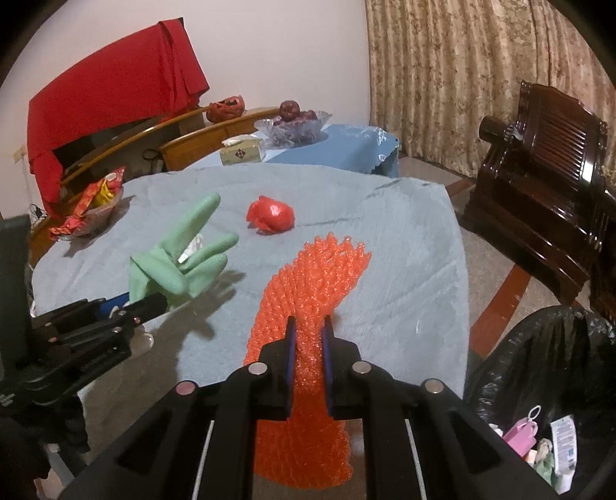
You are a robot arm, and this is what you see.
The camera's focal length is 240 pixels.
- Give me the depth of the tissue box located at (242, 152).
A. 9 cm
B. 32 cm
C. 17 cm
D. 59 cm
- D. 59 cm
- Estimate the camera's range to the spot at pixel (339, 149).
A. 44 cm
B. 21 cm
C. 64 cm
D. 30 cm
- C. 64 cm
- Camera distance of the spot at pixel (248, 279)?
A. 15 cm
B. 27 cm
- B. 27 cm
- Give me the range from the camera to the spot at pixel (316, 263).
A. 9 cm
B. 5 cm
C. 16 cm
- C. 16 cm
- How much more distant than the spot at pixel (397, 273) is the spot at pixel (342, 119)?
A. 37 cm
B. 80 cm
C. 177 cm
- C. 177 cm
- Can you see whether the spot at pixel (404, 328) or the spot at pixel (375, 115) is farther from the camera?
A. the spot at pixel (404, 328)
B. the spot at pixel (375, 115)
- B. the spot at pixel (375, 115)
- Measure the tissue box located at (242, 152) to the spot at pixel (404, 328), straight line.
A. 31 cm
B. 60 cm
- B. 60 cm
